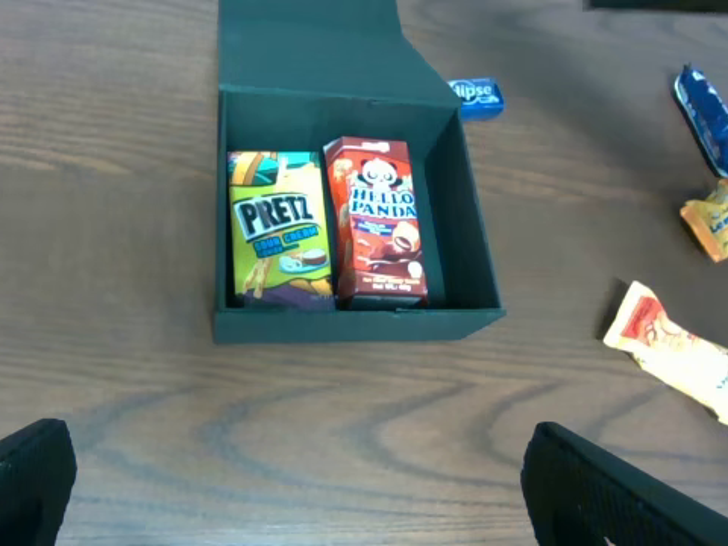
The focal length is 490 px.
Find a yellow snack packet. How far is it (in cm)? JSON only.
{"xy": [693, 364], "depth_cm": 41.2}
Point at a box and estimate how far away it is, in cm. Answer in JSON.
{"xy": [326, 76], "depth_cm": 41.4}
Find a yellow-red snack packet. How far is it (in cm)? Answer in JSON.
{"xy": [721, 217], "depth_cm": 47.2}
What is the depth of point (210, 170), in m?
0.439
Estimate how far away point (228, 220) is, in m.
0.402
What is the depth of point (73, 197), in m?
0.410
